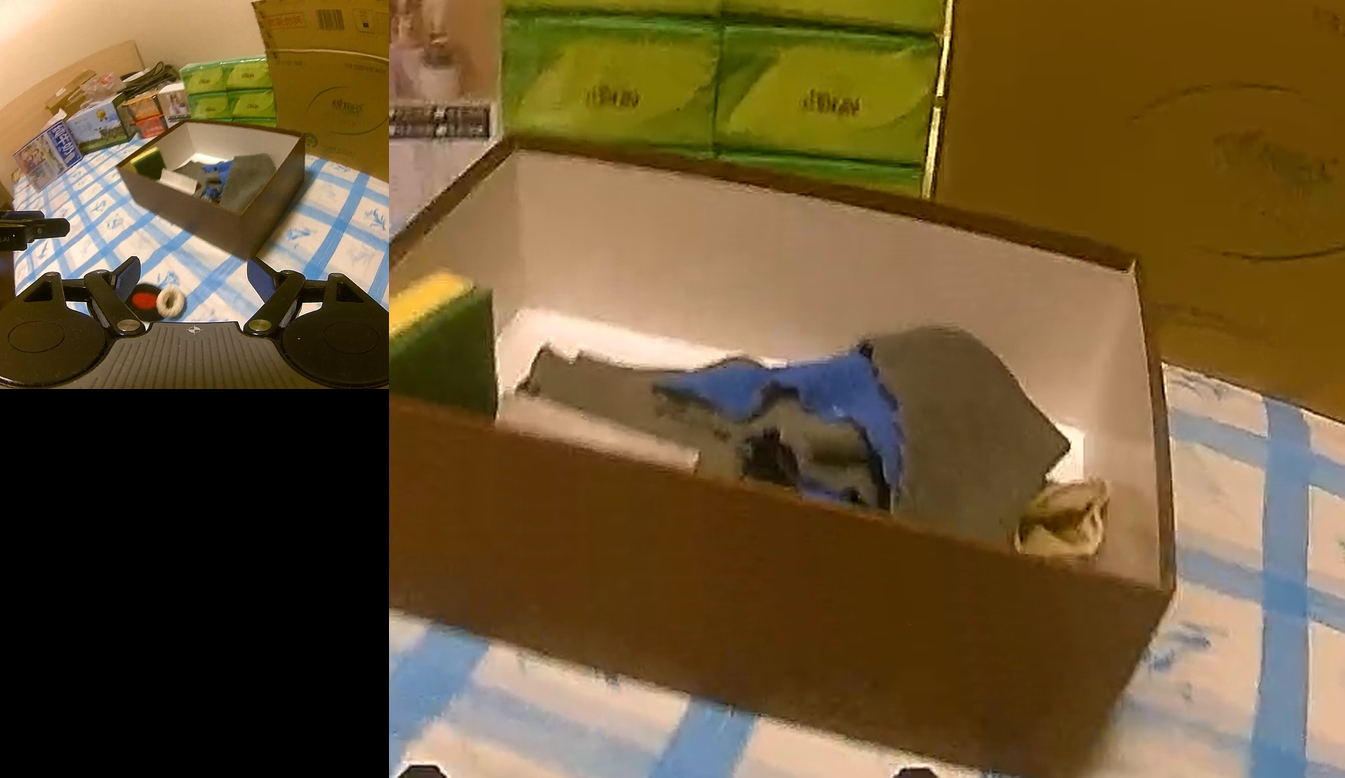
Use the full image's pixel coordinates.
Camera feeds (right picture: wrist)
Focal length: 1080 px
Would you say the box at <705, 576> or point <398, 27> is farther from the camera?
Point <398, 27>
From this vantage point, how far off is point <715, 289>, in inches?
23.3 in
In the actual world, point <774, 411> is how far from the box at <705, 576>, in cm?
12.4 cm
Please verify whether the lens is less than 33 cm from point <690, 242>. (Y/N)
N
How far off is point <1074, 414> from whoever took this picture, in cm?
59.5 cm
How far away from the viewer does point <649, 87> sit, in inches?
24.6 in
